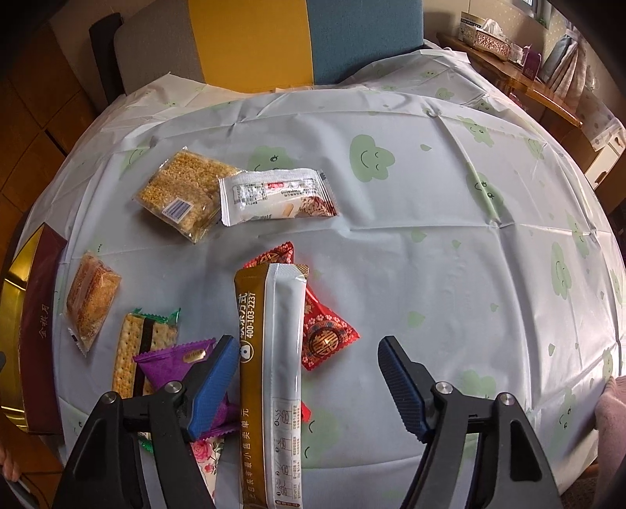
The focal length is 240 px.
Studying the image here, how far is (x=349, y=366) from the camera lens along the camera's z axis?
0.463 feet

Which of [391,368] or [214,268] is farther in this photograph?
[214,268]

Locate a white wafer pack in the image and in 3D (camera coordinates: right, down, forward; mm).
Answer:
(274, 196), at (-25, -58, 174)

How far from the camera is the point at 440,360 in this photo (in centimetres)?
13.5

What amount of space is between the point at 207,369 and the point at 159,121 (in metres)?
0.466

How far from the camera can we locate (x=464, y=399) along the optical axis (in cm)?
6.2

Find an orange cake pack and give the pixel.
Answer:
(92, 298)

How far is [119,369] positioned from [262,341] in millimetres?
124

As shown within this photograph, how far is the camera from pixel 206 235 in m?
0.187

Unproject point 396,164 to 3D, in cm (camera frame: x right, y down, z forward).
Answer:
(8.6, -10.5, 20.2)

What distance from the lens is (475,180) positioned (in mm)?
189

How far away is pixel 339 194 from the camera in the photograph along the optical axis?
0.193 metres

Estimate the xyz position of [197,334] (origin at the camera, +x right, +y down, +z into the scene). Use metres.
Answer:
(-0.078, 0.044, 0.155)

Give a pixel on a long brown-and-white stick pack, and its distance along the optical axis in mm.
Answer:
[272, 364], 117 mm

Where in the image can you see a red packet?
(321, 329)

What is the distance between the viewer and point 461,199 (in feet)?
0.598

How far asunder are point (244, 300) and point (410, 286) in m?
0.111

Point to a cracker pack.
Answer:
(141,348)

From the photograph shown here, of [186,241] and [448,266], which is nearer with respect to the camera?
[448,266]

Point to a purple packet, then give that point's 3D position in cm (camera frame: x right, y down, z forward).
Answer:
(176,360), at (-7.6, 5.1, 11.9)

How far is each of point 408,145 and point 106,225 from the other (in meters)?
0.352

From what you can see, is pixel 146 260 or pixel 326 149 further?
pixel 326 149

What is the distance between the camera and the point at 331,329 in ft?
0.458
